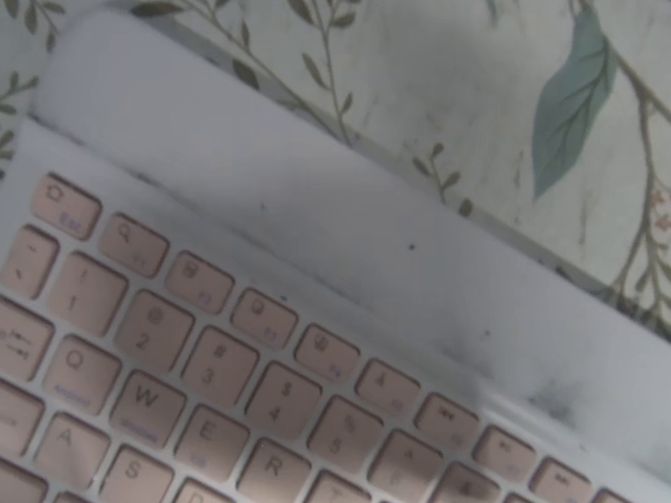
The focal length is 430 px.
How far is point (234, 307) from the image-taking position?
0.101 meters

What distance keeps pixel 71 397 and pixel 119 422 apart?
0.013 meters

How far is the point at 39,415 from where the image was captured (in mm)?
95

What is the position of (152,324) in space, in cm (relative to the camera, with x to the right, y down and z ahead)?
(-4.5, 1.7, 9.8)

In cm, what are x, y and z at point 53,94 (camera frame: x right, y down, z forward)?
(-6.4, -3.3, 9.3)

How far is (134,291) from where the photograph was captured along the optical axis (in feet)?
0.321

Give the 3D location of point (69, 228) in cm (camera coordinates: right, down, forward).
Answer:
(-6.2, -0.5, 9.4)

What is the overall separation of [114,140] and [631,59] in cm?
12.1

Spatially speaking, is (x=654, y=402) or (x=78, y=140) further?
(x=654, y=402)

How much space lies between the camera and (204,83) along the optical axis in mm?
98

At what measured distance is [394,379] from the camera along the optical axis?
0.106 meters

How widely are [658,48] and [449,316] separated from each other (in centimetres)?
7.5

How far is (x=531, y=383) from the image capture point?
11.1 centimetres

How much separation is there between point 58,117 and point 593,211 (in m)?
0.127

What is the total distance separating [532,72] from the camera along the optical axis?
10.8cm

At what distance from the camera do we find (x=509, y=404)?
11.0cm

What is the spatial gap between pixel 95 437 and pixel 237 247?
0.187 ft

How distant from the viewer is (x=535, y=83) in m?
0.108

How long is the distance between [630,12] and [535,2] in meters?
0.022

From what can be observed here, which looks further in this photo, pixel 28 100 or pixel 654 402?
pixel 654 402
